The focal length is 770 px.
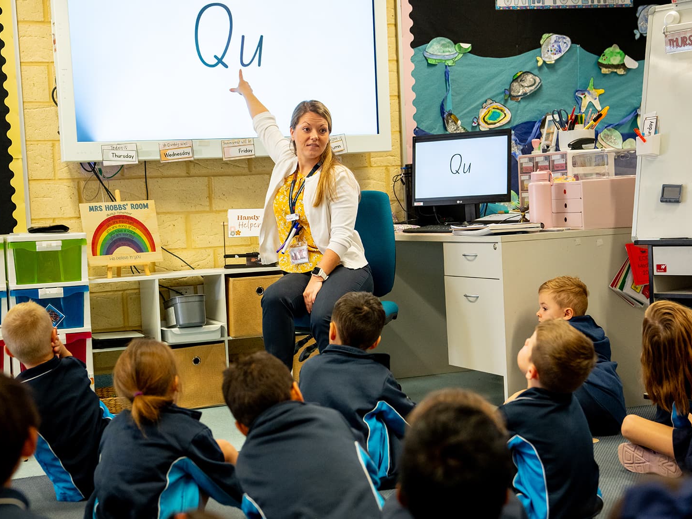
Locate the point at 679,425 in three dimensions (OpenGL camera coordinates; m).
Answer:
(1.01, -0.50, -2.39)

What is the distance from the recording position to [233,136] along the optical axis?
156 inches

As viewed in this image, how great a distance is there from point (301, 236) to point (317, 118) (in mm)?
492

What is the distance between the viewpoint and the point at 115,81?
370cm

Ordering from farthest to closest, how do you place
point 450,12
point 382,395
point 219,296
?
1. point 450,12
2. point 219,296
3. point 382,395

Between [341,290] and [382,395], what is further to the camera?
[341,290]

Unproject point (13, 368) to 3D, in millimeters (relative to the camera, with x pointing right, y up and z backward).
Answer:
(-1411, -462, -3218)

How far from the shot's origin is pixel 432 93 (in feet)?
14.6

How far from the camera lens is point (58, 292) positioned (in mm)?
3302

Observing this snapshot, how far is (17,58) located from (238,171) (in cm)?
120

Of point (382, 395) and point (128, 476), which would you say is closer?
point (128, 476)

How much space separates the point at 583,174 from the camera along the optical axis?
374 centimetres

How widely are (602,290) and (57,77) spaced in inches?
105

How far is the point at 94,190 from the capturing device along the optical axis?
3791 millimetres

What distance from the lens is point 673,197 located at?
10.5ft

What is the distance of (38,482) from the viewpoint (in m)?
2.63

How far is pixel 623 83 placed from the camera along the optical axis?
488 cm

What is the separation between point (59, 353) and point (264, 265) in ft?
4.81

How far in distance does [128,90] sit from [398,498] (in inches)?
121

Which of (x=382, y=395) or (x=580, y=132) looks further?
(x=580, y=132)

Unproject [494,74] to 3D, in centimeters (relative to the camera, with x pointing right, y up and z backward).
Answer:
(88, 109, -461)

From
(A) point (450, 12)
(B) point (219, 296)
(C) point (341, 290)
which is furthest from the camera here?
(A) point (450, 12)

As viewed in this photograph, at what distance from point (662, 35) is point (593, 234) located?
0.86m
